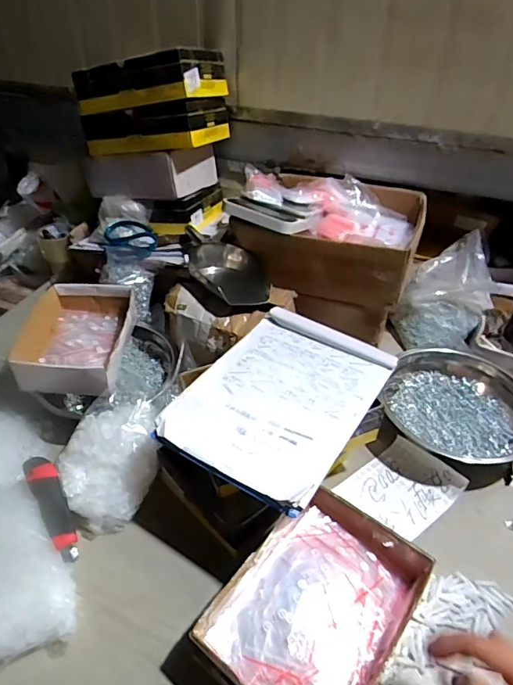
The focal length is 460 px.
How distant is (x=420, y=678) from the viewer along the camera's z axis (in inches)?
19.89

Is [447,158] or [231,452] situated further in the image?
[447,158]

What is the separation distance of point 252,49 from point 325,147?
23.0 cm

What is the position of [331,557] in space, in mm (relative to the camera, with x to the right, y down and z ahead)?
(92, 267, 561)

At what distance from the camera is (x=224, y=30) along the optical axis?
920 millimetres

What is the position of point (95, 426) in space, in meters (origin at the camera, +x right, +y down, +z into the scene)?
(-0.238, 0.125, 0.669)

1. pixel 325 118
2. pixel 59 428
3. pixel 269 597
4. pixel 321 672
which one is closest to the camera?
pixel 321 672

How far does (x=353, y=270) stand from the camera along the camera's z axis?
0.822 m

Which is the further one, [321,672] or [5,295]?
[5,295]

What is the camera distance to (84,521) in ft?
2.019

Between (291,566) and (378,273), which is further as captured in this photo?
(378,273)

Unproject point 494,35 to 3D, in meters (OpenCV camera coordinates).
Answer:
(0.381, -0.490, 0.790)

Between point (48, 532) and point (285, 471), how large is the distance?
315mm

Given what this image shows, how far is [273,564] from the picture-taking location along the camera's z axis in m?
0.559

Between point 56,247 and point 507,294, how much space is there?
103.0 cm

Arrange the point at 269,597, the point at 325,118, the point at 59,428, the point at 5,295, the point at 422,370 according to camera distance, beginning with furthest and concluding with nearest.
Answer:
1. the point at 5,295
2. the point at 325,118
3. the point at 422,370
4. the point at 59,428
5. the point at 269,597

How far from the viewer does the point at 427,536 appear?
64.8 cm

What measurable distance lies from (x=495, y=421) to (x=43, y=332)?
2.671 feet

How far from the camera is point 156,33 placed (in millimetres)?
967

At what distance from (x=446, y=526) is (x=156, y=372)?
525mm

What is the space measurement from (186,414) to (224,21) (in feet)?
2.528

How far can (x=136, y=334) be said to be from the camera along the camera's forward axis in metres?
0.876

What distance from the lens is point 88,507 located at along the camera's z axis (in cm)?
61.6
